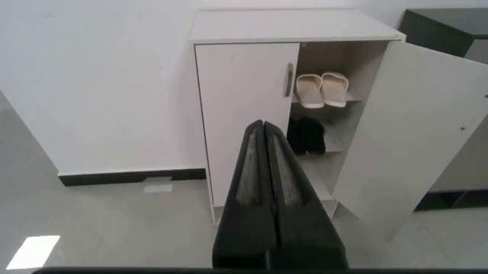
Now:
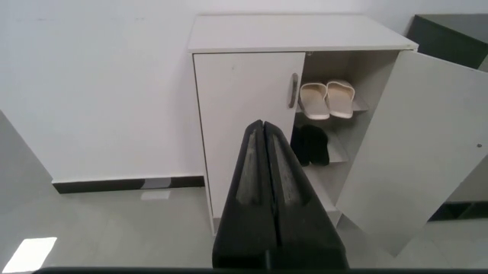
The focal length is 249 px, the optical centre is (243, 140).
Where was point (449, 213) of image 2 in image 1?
[443, 202]
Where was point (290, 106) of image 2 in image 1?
[286, 94]
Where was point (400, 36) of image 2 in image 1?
[390, 28]
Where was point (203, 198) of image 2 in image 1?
[204, 190]
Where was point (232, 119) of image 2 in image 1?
[231, 108]
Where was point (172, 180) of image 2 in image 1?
[174, 172]
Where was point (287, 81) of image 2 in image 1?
[282, 71]
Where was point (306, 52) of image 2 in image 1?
[300, 43]
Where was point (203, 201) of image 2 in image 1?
[205, 193]
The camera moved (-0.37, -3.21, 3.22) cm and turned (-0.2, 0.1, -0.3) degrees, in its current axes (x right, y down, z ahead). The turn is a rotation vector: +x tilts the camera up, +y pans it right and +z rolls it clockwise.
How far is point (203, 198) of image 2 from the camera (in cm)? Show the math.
Same point in image 1: (204, 190)
Lens distortion: small
Corrected for the turn = (204, 190) rotated by (0.2, -0.1, 0.3) degrees = (203, 189)
Parallax in y = 189 - 198 = -9 px, too small to triangulate
Depth by eye: about 103.1 cm
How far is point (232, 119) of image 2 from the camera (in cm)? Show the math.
Same point in image 1: (231, 108)
Lens distortion: small
Corrected for the turn = (231, 108) rotated by (0.2, -0.1, 0.3) degrees = (231, 107)
Parallax in y = 107 - 119 = -12 px
Pixels from centre = 107 - 140 = -33 px
Depth = (focal length * move down - pixels from centre * move ahead) / parallax = (249 * (-3.21) - (-33) * 3.22) / (-12) = (-799.29 - (-106.26)) / (-12) = -693.03 / (-12) = 57.8 cm
